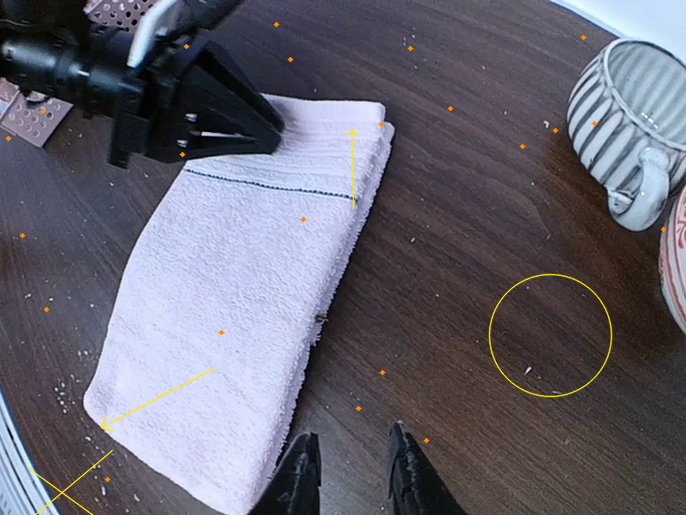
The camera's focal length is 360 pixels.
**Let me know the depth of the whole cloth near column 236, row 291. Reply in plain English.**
Around 0.227 meters.

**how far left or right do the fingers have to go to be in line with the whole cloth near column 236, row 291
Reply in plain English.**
Around 0.075 meters left.

